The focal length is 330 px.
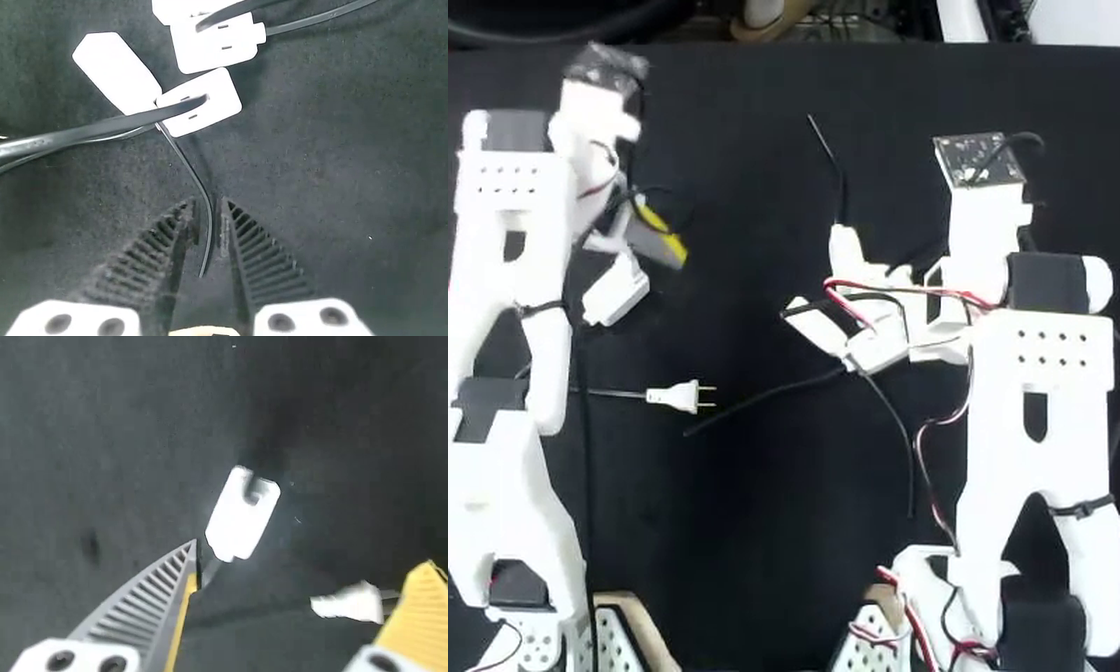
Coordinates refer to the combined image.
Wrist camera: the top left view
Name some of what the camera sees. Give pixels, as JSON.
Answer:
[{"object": "thin black cord", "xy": [189, 169]}]

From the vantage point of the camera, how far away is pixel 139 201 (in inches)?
9.30

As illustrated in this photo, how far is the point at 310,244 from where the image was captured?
243mm

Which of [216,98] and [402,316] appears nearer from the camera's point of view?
[216,98]

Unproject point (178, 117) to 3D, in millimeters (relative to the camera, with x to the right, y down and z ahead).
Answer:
(-29, -33, 208)

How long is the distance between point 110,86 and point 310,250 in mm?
180

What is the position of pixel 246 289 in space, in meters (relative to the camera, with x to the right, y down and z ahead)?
(0.006, 0.032, 0.086)

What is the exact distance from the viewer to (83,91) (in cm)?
21.9

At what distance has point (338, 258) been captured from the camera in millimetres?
246

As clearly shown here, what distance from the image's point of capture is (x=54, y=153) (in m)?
0.229

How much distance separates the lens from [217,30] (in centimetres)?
19.3

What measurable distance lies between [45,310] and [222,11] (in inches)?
6.87

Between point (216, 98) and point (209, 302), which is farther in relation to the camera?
point (209, 302)

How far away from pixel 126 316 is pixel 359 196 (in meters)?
0.199

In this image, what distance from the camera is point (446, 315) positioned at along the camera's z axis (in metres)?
0.256

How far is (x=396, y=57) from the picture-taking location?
0.213 meters

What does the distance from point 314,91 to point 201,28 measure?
3.32 inches

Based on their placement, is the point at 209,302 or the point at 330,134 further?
the point at 209,302
